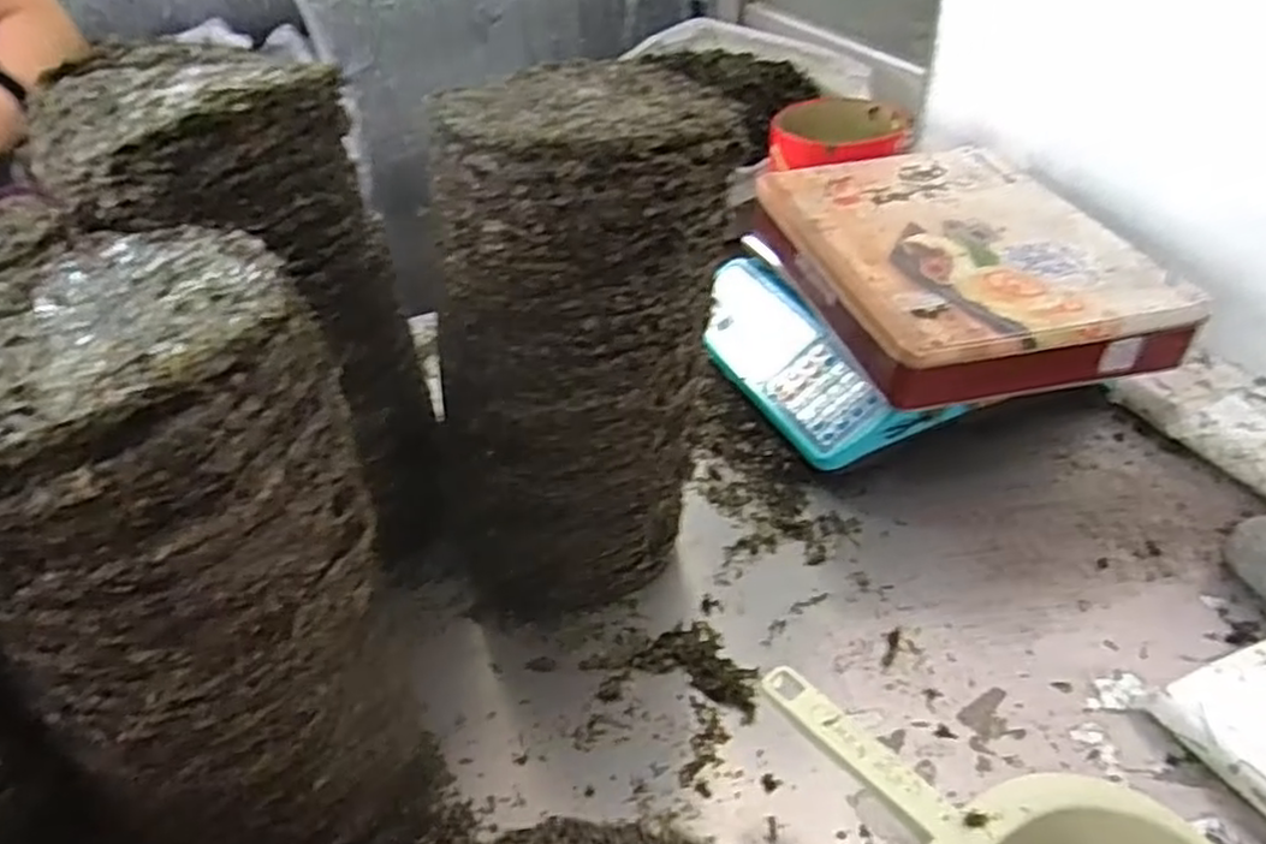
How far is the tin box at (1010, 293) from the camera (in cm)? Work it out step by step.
Edge pixels: (758, 184), (1207, 316)
Real span ≈ 47.1 cm
Apparent span = √((1207 − 758)² + (316 − 184)²) = 468 px
Focal length ≈ 840 px
Depth = focal length × real span ÷ apparent span = 840 × 47.1 ÷ 468 = 84.5 cm
